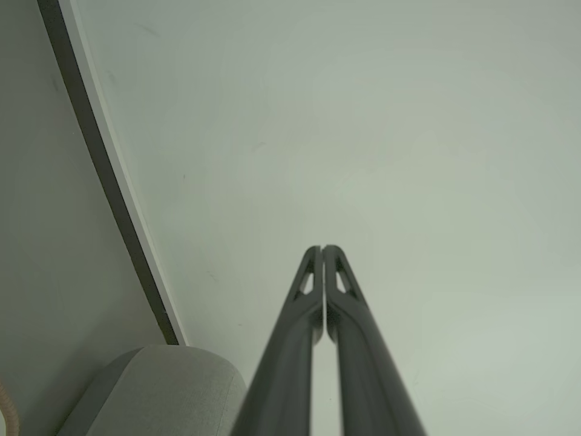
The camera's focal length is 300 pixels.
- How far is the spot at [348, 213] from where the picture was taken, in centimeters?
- 68.4 centimeters
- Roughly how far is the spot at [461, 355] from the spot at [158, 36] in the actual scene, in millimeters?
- 1136 millimeters
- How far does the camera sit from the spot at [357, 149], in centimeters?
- 61.4 centimeters
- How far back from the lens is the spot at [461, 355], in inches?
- 34.3 inches
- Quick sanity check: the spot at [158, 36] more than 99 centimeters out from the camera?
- no
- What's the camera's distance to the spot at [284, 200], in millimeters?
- 684 millimeters
